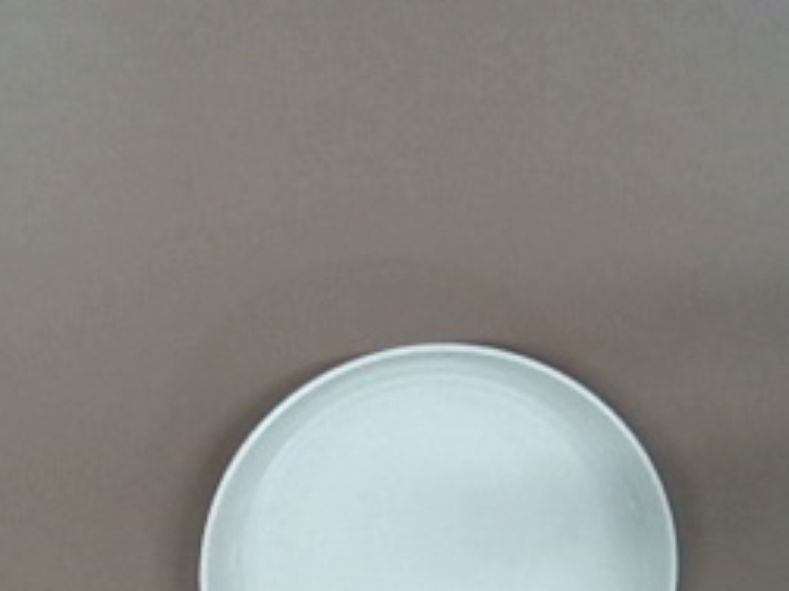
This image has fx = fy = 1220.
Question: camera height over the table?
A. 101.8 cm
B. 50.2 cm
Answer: B

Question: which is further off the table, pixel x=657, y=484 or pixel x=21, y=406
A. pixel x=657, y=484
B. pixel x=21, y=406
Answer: A

